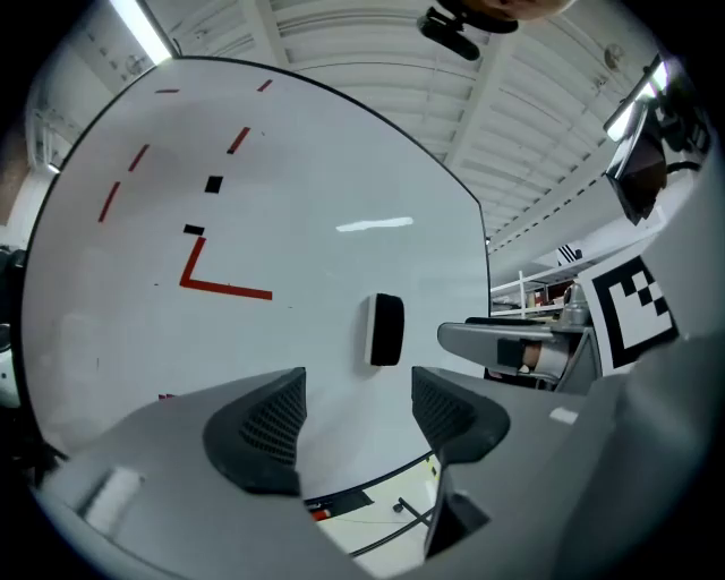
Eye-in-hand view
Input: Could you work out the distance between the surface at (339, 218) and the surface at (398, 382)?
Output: They're about 31.2 cm apart.
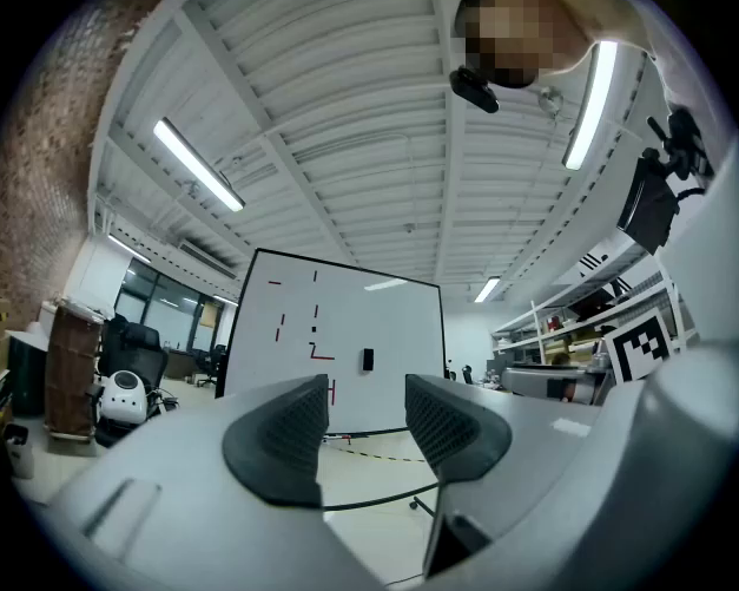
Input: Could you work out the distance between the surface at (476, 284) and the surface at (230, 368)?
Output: They're about 445.7 cm apart.
